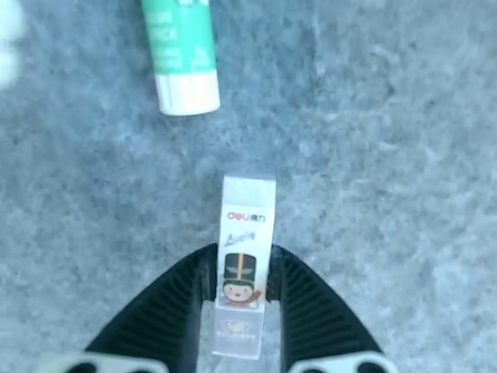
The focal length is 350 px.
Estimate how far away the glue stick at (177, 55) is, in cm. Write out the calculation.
Real size ≈ 1.9 cm
Opposite edges: (152, 59), (214, 51)
Size in the image = sqrt((214 - 152)^2 + (59 - 51)^2) = 63 px
Depth = focal length * real size / size in the image = 350 * 1.9 / 63 = 10.6 cm
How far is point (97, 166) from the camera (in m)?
0.138
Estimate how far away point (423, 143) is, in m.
0.132
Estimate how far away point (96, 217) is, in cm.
14.8
